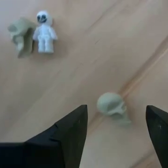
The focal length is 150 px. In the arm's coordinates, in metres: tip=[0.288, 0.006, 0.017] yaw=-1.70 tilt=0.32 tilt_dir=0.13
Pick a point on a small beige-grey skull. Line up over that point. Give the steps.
Small beige-grey skull: at (111, 105)
Spot straight below the gripper: (117, 108)
Error right in the image ≈ -0.004 m
Error up in the image ≈ 0.002 m
Image right, in the arm's axes = (cos(yaw), sin(yaw)) = (cos(-1.70), sin(-1.70)) = (-0.129, -0.992)
Image up, in the arm's axes = (-sin(yaw), cos(yaw)) = (0.992, -0.129)
Move = error right × image right + error up × image up = -0.004 × (-0.129, -0.992) + 0.002 × (0.992, -0.129) = (0.003, 0.004) m
Goal = tip + move = (0.288, 0.006) + (0.003, 0.004) = (0.291, 0.010) m
Distance to move = √(0.003² + 0.004²) = 0.005 m
Lined up before moving (within 0.02 m)? 0.005 < 0.02, so yes
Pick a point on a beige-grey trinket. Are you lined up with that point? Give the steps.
Beige-grey trinket: at (22, 36)
Spot straight below the gripper: (117, 108)
Error right in the image ≈ -0.078 m
Error up in the image ≈ 0.060 m
Image right, in the arm's axes = (cos(yaw), sin(yaw)) = (cos(-1.70), sin(-1.70)) = (-0.129, -0.992)
Image up, in the arm's axes = (-sin(yaw), cos(yaw)) = (0.992, -0.129)
Move = error right × image right + error up × image up = -0.078 × (-0.129, -0.992) + 0.060 × (0.992, -0.129) = (0.070, 0.070) m
Goal = tip + move = (0.288, 0.006) + (0.070, 0.070) = (0.358, 0.076) m
Distance to move = √(0.070² + 0.070²) = 0.099 m
Lined up (within 0.02 m)? 0.099 ≥ 0.02, so no
